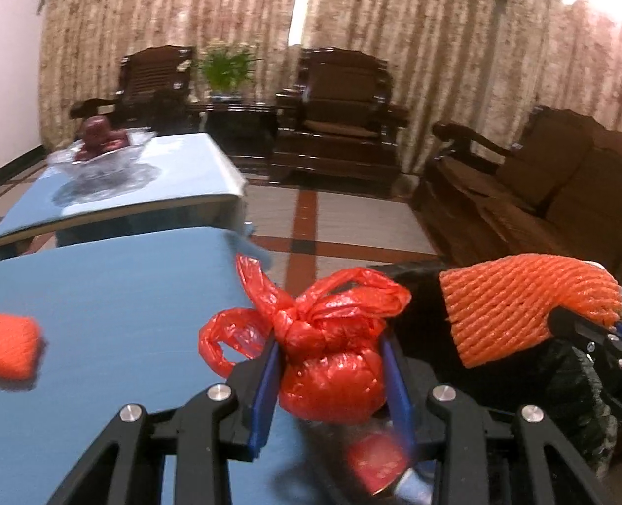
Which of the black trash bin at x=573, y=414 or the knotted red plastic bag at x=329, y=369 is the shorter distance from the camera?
The knotted red plastic bag.
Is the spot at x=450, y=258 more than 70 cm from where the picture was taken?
Yes.
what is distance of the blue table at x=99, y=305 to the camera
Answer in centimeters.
About 27 cm.
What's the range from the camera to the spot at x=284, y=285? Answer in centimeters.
About 111 cm.
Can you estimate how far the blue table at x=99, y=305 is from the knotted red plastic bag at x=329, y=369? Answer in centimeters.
About 30 cm.
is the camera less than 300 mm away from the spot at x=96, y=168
No.
